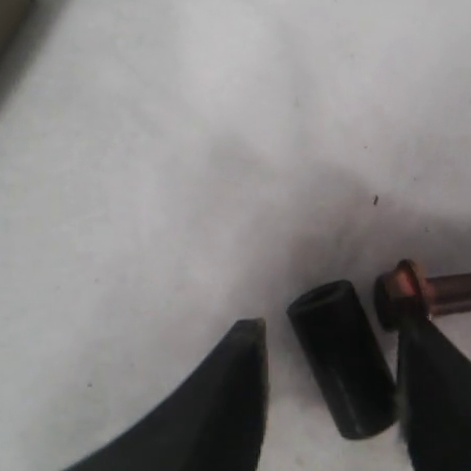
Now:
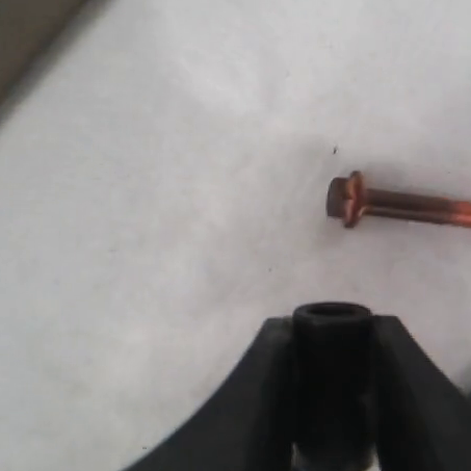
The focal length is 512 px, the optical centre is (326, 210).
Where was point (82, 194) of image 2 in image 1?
[30, 315]
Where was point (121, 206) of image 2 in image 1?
[89, 323]
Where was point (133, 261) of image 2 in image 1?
[119, 397]
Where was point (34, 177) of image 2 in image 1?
out of view
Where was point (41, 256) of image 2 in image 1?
out of view
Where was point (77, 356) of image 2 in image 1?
out of view
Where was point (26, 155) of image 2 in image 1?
out of view
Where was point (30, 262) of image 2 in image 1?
out of view
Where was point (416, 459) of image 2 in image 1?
on the gripper
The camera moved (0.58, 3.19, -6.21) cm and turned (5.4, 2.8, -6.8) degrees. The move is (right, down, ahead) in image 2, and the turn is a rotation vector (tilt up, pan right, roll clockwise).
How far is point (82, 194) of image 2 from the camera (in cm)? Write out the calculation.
Match in image 1: (30, 315)
Lens distortion: small
With the camera's turn undone = (30, 315) rotated by (-5.4, -2.8, 6.8) degrees = (-25, 331)
Disparity in y = 331 - 194 = 137 px
Pixels from centre = 331 - 210 = 121 px
Depth = (focal length * move down - pixels from centre * move ahead) / disparity = (512 * 3.19 - 121 * (-6.21)) / 137 = (1633.28 - (-751.41)) / 137 = 2384.69 / 137 = 17.4 cm
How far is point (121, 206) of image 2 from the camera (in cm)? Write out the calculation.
Match in image 1: (89, 323)
Lens distortion: small
With the camera's turn undone = (89, 323) rotated by (-5.4, -2.8, 6.8) degrees = (36, 346)
Disparity in y = 346 - 206 = 140 px
Pixels from centre = 346 - 210 = 136 px
Depth = (focal length * move down - pixels from centre * move ahead) / disparity = (512 * 3.19 - 136 * (-6.21)) / 140 = (1633.28 - (-844.56)) / 140 = 2477.84 / 140 = 17.7 cm
